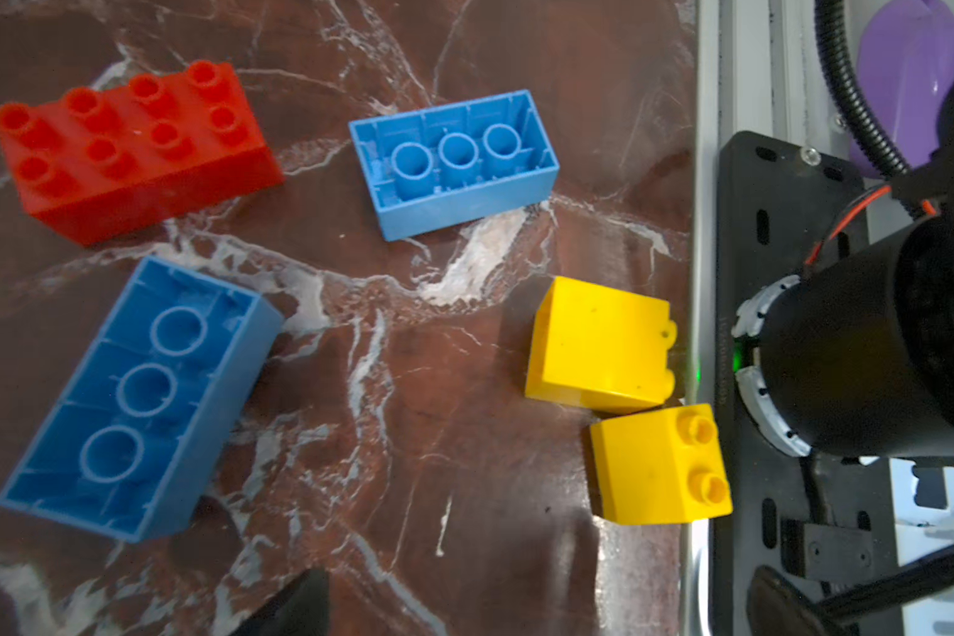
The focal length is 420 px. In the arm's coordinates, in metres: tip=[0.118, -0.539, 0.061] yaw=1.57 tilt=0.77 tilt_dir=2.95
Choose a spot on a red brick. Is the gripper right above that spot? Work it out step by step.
Red brick: pixel (133, 149)
Going straight down, the gripper lands at: (507, 560)
Offset right in the image: about -0.118 m
Offset up in the image: about 0.114 m
Image right, in the arm's axes = (cos(yaw), sin(yaw)) = (cos(1.57), sin(1.57)) = (0.001, 1.000)
Image up, in the arm's axes = (-sin(yaw), cos(yaw)) = (-1.000, 0.001)
Move = offset right * image right + offset up * image up = -0.118 * (0.001, 1.000) + 0.114 * (-1.000, 0.001) = (-0.114, -0.118) m
New position = tip + move = (0.118, -0.539) + (-0.114, -0.118) = (0.004, -0.657) m
Length of the move = sqrt((-0.114)^2 + (-0.118)^2) = 0.164 m
Lined up (within 0.02 m)? 0.164 >= 0.02, so no
